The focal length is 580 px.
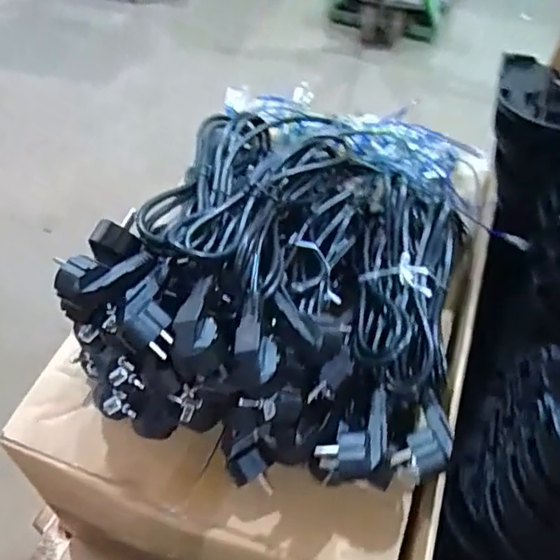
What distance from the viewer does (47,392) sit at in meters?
0.508

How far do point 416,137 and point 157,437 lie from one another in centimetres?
46.8

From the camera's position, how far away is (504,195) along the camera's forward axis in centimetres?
64.1

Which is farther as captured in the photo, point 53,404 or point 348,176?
point 348,176

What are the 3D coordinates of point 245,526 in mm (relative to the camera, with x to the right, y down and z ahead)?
(-27, 195, 455)

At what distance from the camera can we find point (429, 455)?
42.7 centimetres

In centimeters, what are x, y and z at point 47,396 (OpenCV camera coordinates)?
(-20.4, 10.2, 50.7)

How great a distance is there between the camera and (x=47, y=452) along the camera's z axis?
1.565 ft

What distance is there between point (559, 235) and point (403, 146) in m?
0.244

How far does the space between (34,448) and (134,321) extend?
166mm

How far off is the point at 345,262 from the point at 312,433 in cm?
26.9

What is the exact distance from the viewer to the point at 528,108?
0.566 m

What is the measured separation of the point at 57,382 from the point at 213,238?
196mm

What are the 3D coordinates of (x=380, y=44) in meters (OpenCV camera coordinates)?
(0.425, -0.992, 2.502)

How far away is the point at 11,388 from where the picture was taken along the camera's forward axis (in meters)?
1.663

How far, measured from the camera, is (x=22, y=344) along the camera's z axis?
1.767 m

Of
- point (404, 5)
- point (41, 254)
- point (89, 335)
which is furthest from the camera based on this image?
point (404, 5)

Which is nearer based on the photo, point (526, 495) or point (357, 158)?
point (526, 495)

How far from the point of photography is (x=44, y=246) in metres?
1.983

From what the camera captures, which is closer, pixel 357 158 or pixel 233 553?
pixel 233 553

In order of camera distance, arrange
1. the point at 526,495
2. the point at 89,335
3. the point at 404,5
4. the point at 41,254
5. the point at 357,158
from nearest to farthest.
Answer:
the point at 526,495
the point at 89,335
the point at 357,158
the point at 41,254
the point at 404,5

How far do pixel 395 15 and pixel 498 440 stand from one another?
258.8 centimetres

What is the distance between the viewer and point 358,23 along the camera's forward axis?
2.612 m
